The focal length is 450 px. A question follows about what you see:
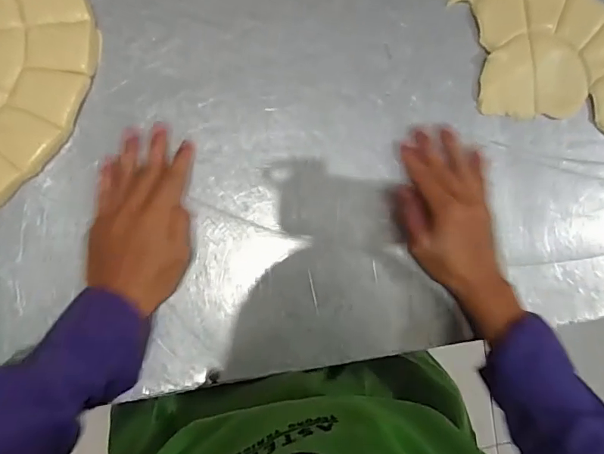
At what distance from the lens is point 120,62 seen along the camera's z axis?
40.7 cm

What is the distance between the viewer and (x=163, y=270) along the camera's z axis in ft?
1.246

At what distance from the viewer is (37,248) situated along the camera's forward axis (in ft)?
1.331

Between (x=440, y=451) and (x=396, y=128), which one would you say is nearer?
(x=440, y=451)

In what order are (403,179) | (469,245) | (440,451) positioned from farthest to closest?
(403,179) → (469,245) → (440,451)

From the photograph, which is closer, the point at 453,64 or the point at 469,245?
the point at 469,245

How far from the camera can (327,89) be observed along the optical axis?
41.0 cm

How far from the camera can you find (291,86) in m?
0.410

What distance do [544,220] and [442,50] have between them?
19.1cm

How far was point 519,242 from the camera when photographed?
405mm

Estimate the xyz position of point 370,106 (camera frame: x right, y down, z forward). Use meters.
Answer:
(0.065, -0.113, 0.410)

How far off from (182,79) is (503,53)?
300 millimetres

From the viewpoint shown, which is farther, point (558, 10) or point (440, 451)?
point (558, 10)

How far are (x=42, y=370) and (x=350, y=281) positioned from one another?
235 millimetres

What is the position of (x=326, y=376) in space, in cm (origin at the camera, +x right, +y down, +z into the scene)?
(2.3, 12.8, 39.4)

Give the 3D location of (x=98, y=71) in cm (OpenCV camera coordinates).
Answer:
(-17.4, -13.5, 40.6)

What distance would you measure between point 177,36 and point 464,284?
13.08 inches

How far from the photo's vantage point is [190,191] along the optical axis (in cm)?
40.5

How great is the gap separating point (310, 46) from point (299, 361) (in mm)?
285

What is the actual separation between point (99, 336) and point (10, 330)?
4.17 inches

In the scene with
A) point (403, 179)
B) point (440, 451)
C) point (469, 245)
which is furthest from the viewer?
point (403, 179)

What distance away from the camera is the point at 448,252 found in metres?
0.362

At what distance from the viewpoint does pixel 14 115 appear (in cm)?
39.3
